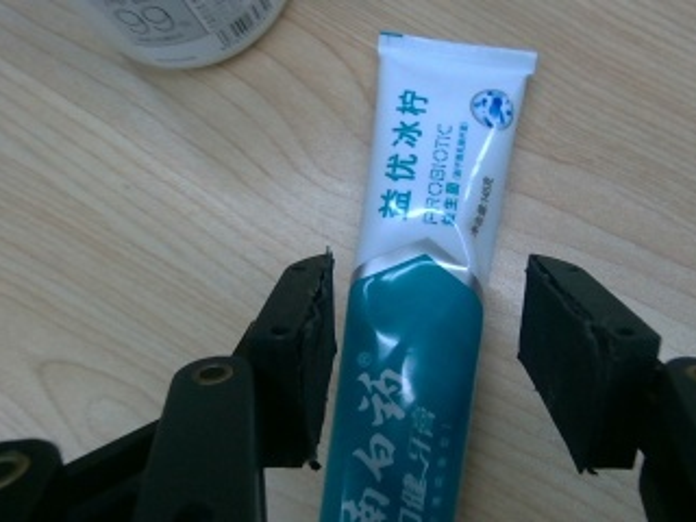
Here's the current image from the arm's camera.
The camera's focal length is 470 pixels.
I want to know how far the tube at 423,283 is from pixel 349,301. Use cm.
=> 1.9 centimeters
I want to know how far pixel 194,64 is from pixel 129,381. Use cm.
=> 9.7 centimeters
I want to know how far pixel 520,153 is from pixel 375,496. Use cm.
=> 10.1 centimeters
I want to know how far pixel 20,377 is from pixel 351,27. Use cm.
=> 14.6 centimeters
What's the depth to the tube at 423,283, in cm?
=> 11.5 centimeters
